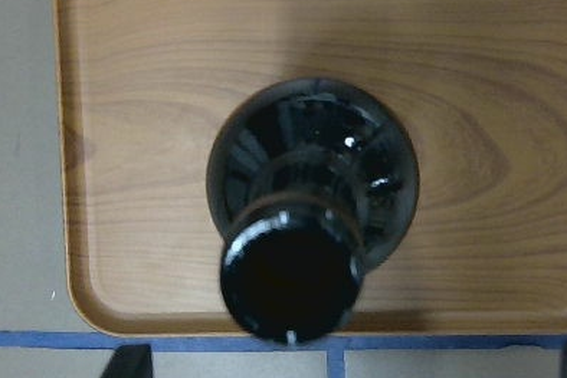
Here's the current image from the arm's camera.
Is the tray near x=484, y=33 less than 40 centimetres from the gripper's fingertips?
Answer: yes
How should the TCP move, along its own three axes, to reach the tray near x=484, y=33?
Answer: right by 9.0 centimetres, up by 8.2 centimetres, forward by 22.0 centimetres
